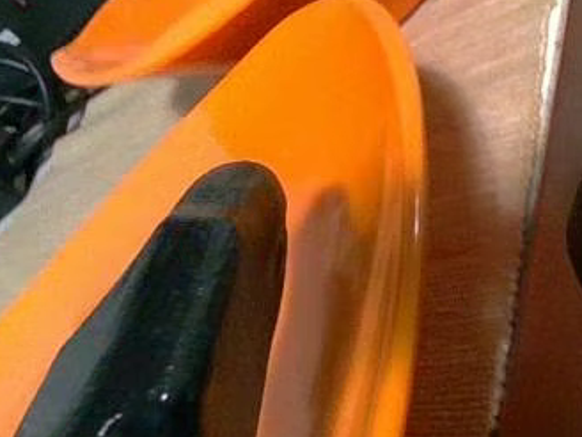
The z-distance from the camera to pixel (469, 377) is 122 mm.
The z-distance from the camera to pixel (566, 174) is 139 mm.
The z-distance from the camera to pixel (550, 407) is 108 mm.
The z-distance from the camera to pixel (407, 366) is 91 mm.
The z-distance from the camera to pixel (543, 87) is 164 mm.
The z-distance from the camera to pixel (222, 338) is 68 mm.
